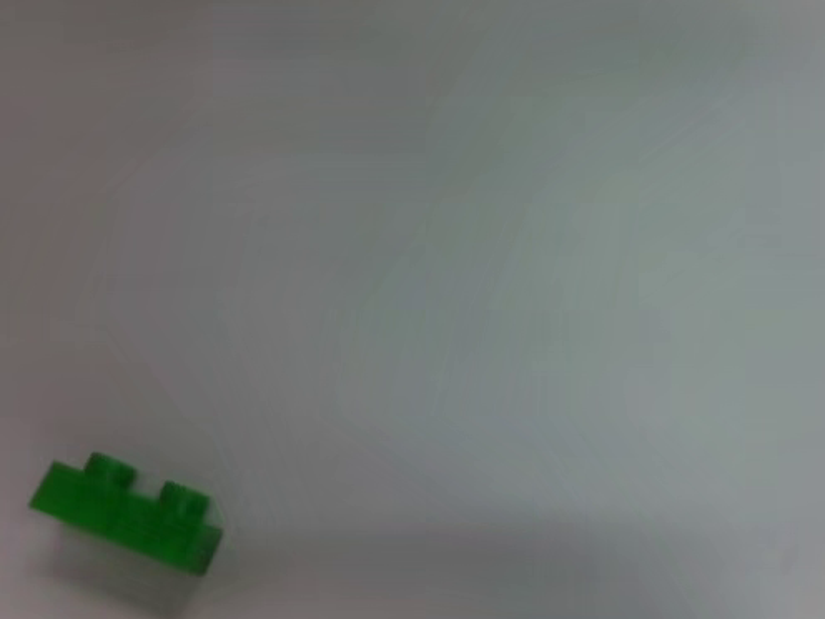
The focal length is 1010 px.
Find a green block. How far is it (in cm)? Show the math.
Pixel: (90, 498)
Opposite edges: (46, 474), (218, 542)
Size in pixels = √((218 − 46)² + (542 − 474)²) = 185 px
True size ≈ 3.4 cm
Depth = focal length × true size ÷ size in pixels = 1010 × 3.4 ÷ 185 = 18.6 cm
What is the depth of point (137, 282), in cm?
21.8
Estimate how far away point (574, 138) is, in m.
0.232
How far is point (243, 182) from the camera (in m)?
0.227
